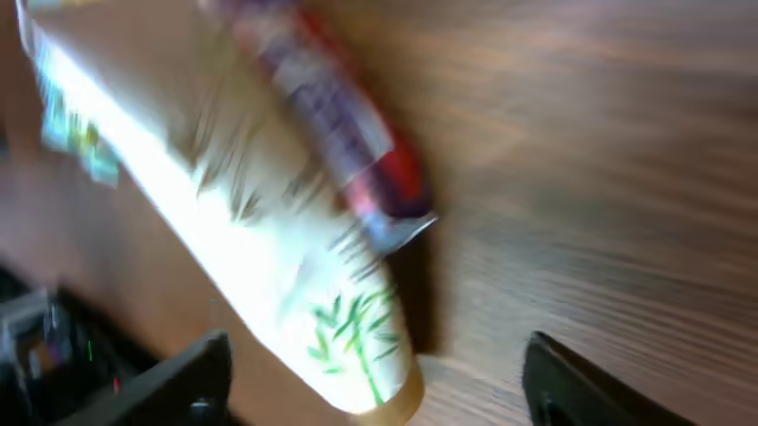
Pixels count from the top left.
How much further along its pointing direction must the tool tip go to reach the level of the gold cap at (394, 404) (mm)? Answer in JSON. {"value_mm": 54}
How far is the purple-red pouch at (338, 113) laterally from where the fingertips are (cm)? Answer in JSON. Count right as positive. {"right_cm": -1.4}
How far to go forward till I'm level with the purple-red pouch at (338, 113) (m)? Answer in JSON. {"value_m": 0.071}
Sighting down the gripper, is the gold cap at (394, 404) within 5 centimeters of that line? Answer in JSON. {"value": false}
